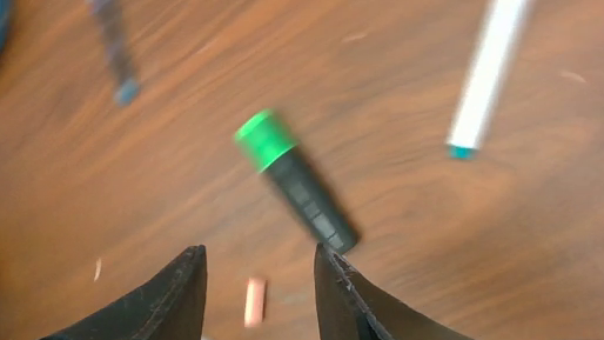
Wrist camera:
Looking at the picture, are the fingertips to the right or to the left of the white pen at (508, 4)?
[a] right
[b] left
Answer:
[b]
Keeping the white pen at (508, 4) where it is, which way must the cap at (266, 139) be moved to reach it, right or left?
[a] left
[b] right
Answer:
[b]
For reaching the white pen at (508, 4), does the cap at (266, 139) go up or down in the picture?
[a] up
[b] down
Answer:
[a]
